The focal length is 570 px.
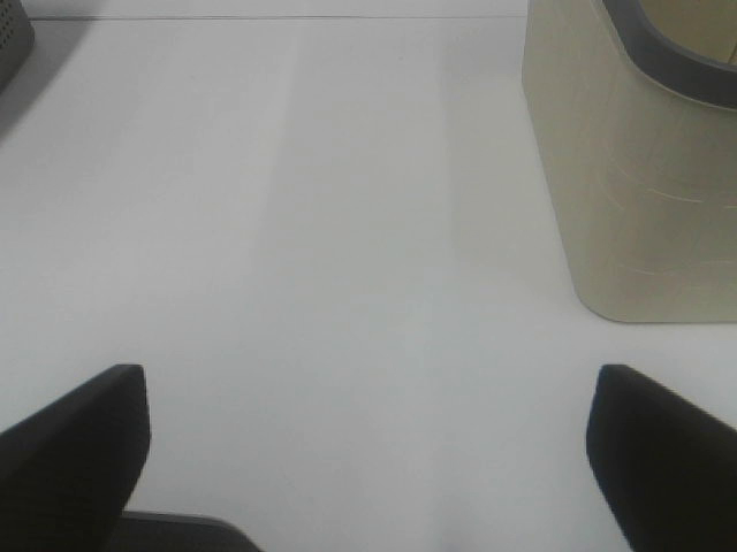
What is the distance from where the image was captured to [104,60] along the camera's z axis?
0.67 meters

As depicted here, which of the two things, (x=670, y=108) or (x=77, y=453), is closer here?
(x=77, y=453)

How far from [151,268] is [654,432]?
0.42m

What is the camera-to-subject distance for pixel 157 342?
414mm

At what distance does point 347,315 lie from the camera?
0.42 m

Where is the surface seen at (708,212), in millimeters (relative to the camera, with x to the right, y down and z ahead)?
(179, -23, 306)

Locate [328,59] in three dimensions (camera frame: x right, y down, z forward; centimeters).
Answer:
(-4.4, -21.9, 64.2)

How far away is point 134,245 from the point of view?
47.6cm

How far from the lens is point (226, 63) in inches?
25.53

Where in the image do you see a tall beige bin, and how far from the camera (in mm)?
[610,196], 336 mm

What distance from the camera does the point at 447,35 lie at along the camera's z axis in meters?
0.66

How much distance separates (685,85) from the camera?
254 mm

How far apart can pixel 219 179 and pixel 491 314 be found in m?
0.27

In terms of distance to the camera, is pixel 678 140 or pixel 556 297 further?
pixel 556 297

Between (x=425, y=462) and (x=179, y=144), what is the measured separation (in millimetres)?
382

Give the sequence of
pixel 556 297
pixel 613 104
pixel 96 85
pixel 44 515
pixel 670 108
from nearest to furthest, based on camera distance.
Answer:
pixel 44 515 → pixel 670 108 → pixel 613 104 → pixel 556 297 → pixel 96 85

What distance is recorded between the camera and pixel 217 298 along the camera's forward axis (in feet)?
1.43

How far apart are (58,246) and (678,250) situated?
458 mm
